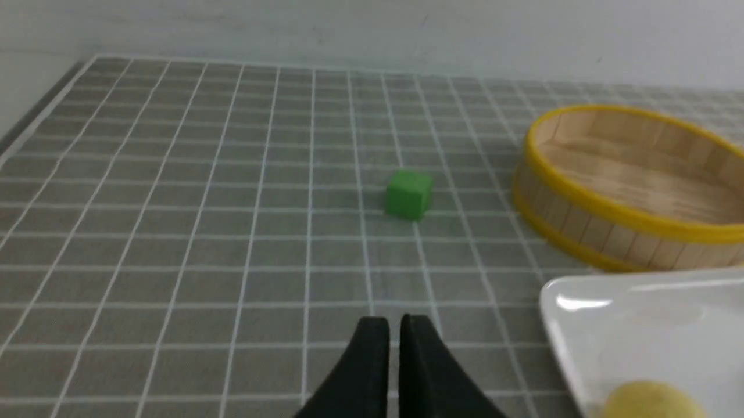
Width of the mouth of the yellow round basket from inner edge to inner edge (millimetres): 199
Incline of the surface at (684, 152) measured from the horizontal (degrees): 75
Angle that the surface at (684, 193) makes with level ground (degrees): 7
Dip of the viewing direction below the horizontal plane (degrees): 37
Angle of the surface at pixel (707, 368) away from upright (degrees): 89
